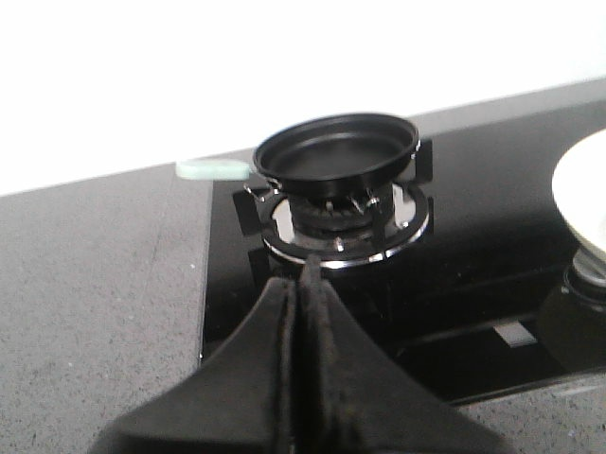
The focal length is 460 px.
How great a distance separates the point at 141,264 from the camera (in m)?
0.49

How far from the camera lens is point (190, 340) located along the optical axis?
382mm

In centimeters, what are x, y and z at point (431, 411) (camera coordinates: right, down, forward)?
(1.7, 2.8, 6.3)

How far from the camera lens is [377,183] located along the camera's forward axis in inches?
16.11

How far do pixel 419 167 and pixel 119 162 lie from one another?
0.46 meters

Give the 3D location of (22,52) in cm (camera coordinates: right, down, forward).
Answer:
(-37.5, -20.5, 62.3)

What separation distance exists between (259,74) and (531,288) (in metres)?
0.48

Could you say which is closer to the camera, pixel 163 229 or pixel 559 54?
pixel 163 229

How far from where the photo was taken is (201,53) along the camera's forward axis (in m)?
0.66

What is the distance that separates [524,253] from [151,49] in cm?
53.6

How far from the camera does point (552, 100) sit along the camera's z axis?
28.28 inches

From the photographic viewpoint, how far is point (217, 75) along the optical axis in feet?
2.23

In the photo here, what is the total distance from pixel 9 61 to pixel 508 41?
0.72 metres

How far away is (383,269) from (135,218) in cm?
33.5

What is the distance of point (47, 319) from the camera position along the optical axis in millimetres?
436

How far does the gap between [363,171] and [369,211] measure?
0.177 feet

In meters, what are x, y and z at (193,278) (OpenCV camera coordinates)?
(-0.109, 0.071, 0.458)

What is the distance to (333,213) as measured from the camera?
448 mm

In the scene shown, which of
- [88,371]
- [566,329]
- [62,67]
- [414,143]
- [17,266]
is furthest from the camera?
[62,67]

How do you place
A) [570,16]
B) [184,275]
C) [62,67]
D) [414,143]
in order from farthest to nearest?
[570,16], [62,67], [184,275], [414,143]

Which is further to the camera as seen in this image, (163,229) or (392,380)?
(163,229)

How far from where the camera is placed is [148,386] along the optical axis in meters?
0.35
